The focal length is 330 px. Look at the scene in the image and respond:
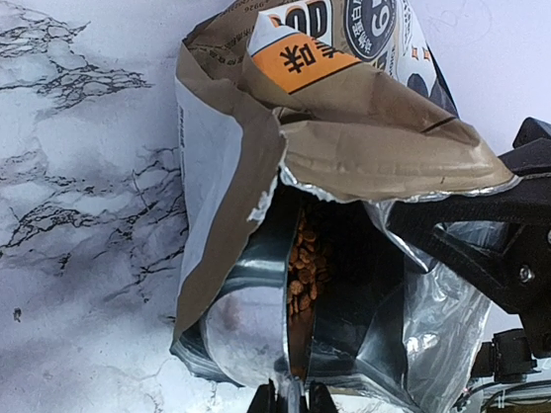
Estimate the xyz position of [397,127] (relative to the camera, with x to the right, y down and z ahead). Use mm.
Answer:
(36, -24, 93)

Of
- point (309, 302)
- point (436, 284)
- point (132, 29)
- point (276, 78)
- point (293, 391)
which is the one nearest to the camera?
point (293, 391)

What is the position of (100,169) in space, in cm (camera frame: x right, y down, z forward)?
(-8.7, -1.9, 15.0)

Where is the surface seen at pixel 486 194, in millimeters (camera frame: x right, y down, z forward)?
(69, -5, 94)

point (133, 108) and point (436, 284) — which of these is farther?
point (133, 108)

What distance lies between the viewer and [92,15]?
0.530ft

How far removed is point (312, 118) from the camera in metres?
0.100

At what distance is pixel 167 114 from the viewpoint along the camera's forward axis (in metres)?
0.189

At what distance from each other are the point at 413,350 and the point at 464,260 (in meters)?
0.061

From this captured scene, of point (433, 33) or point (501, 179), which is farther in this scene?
point (433, 33)

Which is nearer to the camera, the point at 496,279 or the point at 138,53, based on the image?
the point at 496,279

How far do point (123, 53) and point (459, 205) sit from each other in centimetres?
19.3

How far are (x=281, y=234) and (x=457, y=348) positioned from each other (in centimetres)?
10.7

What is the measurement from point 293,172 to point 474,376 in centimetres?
55.4

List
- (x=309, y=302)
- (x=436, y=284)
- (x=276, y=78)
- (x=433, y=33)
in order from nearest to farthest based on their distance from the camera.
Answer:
(x=276, y=78), (x=436, y=284), (x=309, y=302), (x=433, y=33)

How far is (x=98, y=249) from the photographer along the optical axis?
13.9 cm

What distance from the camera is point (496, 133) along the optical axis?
22.41 inches

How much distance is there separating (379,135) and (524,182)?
0.193 ft

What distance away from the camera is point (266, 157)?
0.086 meters

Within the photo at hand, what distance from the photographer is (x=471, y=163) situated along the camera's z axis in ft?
0.282

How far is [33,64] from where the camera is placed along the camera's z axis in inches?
5.15

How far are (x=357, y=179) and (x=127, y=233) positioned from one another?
117mm

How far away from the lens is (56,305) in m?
0.118
